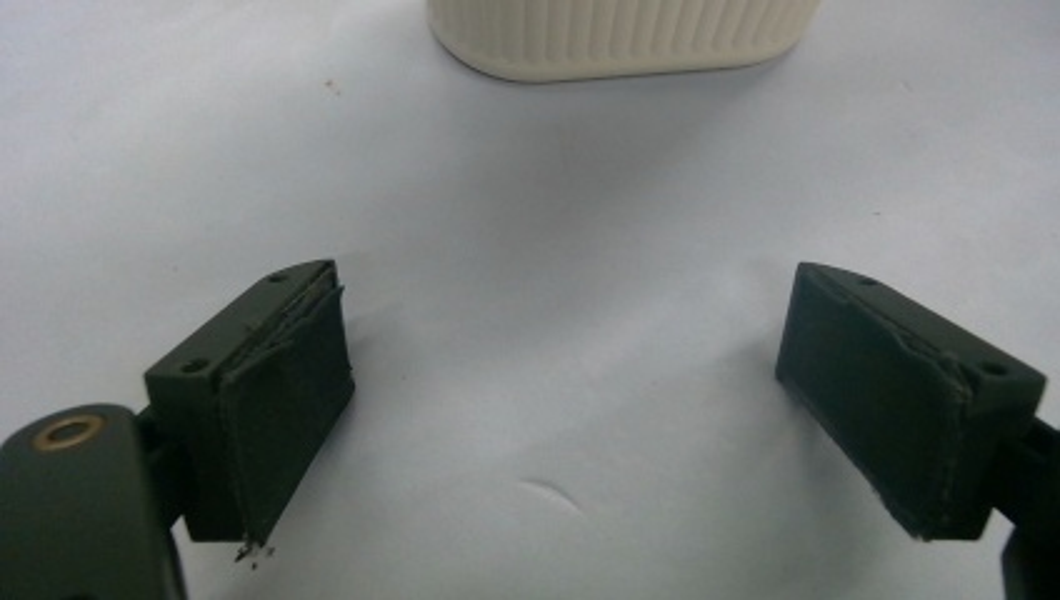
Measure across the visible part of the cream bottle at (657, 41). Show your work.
Real span ≈ 8.7 cm
Opposite edges: (438, 41), (796, 41)
Apparent span = 796 - 438 = 358 px
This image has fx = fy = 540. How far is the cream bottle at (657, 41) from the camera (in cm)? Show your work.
Distance from the camera = focal length × real span / apparent span = 540 × 8.7 / 358 = 13.1 cm
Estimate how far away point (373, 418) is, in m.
0.10
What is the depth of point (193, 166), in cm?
12.1
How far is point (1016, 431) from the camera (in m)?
0.06
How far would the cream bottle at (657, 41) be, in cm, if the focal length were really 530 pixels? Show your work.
Distance from the camera = focal length × real span / apparent span = 530 × 8.7 / 358 = 12.9 cm
